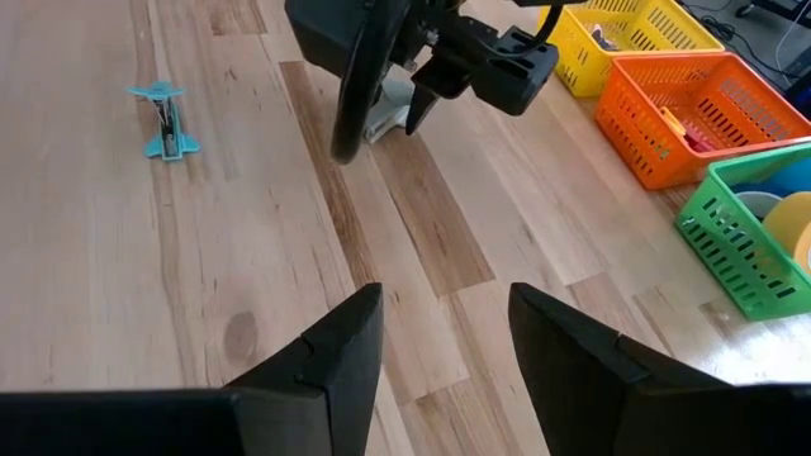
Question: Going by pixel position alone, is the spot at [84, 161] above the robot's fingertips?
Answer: yes

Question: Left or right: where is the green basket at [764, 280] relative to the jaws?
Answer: right

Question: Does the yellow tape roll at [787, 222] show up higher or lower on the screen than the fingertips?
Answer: higher

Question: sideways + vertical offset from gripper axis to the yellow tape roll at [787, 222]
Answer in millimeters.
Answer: right 221 millimeters, then down 30 millimeters

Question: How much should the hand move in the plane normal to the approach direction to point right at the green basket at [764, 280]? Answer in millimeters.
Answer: right 218 millimeters, then down 70 millimeters

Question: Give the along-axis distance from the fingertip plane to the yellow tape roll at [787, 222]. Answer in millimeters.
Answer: 142 millimeters

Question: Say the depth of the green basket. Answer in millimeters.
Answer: 266 millimeters

